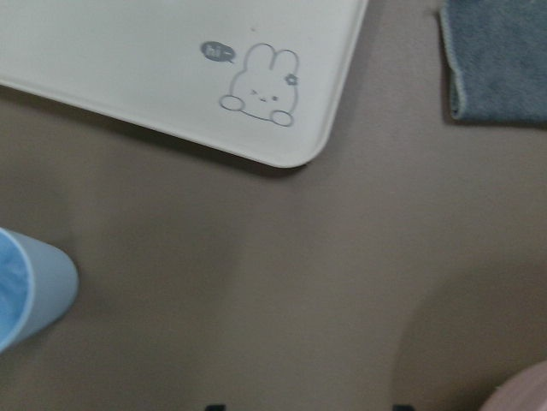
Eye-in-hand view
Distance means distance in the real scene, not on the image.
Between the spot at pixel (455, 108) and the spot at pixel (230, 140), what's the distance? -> Close to 7.2 inches.
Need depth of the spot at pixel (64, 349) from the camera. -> 10.9 inches, roughly.
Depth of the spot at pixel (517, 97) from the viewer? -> It's 12.6 inches away.
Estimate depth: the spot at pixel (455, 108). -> Maybe 12.6 inches.
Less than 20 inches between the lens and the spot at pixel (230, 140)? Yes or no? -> Yes
